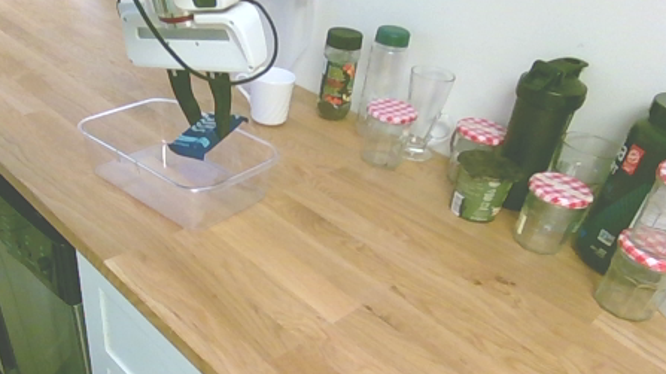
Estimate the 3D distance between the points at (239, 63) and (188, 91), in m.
0.110
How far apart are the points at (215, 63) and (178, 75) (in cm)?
7.4
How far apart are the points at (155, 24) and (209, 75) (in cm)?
8.9
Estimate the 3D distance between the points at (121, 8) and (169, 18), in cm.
10.2
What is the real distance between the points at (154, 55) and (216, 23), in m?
0.118
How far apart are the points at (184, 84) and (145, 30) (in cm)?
8.0
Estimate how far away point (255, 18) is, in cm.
67.7
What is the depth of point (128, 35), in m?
0.751
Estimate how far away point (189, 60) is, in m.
0.728
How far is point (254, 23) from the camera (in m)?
0.675
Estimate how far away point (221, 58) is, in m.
0.704
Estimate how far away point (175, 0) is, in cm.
65.8
